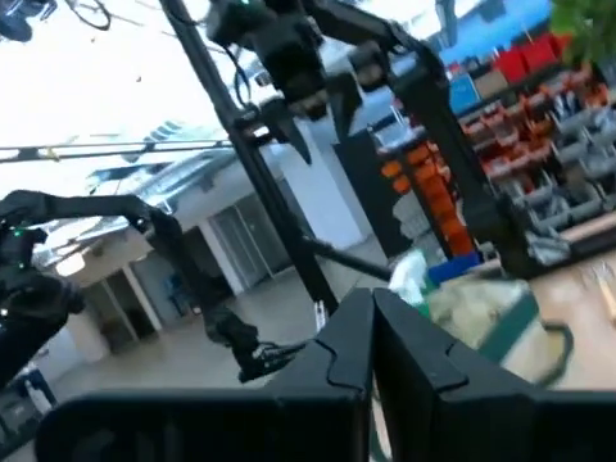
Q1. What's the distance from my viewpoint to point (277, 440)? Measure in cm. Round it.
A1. Maybe 4 centimetres.

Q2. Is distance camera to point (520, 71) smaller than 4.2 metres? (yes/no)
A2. Yes.

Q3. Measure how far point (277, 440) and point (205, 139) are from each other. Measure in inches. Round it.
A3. That's roughly 207 inches.

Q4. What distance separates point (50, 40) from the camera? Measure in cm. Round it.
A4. Somewhere near 315 centimetres.

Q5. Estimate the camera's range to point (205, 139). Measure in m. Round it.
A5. Point (205, 139) sits about 5.03 metres away.

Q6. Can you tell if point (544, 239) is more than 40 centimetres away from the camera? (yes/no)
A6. Yes.

